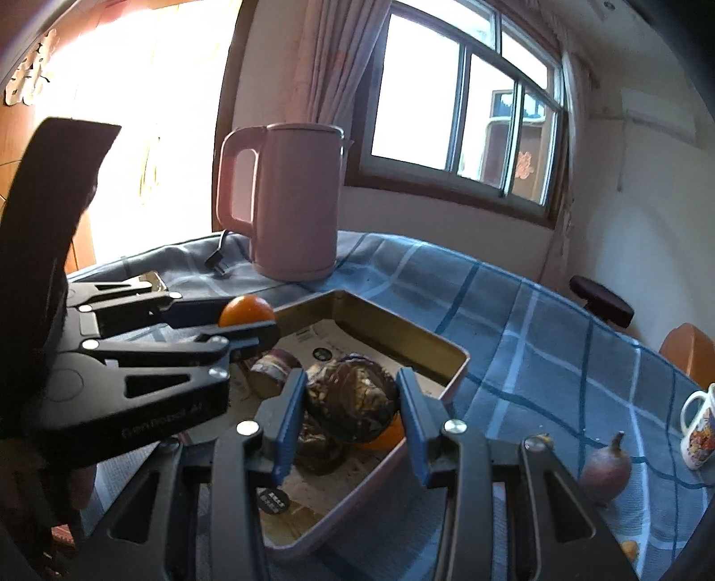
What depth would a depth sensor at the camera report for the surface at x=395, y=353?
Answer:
I'd say 25.8 centimeters.
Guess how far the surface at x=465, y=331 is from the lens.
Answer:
Estimated at 31.1 centimeters.
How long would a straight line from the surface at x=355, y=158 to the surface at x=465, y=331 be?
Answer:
Best guess: 97.5 centimeters.
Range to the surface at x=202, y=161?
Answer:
The camera is 86.6 centimeters from the surface at x=202, y=161.
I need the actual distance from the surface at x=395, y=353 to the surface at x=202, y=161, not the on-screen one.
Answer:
Roughly 107.5 centimeters in a straight line.
